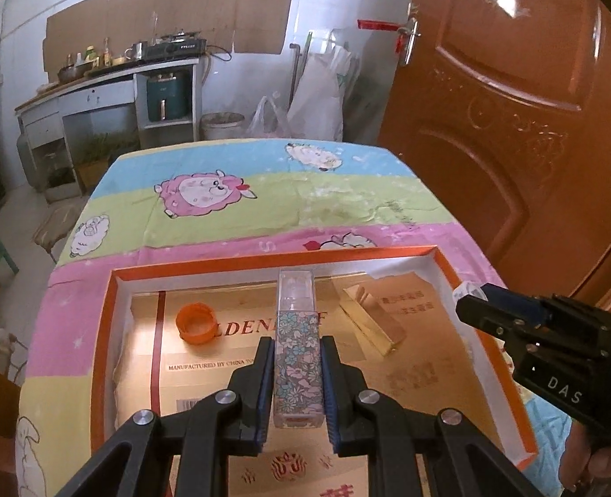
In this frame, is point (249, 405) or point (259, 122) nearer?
point (249, 405)

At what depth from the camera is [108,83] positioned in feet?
3.08

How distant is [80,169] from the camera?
1.20m

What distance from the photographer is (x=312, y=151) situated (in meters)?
0.46

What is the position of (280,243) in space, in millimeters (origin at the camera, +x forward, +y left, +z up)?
(271, 25, 5)

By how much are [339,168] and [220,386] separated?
362mm

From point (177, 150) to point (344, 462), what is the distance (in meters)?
0.48

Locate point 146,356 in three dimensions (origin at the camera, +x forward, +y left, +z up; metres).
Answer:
(0.161, 0.116, -0.075)

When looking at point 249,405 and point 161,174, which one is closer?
point 249,405

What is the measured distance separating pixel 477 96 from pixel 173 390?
79.4 centimetres

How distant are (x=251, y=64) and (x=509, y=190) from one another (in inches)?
67.11

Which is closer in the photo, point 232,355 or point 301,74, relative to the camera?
point 232,355

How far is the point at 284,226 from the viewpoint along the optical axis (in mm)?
291

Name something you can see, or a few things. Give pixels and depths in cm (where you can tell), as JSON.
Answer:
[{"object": "orange cap", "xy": [196, 324], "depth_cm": 18.3}, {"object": "gold bar-shaped box", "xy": [374, 319], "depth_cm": 19.4}, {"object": "worktop", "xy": [257, 195], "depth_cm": 33.0}, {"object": "clear cap", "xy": [296, 292]}]

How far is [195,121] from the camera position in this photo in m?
1.34

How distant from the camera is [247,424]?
2.53 inches

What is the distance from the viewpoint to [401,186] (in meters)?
0.42

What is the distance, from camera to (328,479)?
0.12 meters
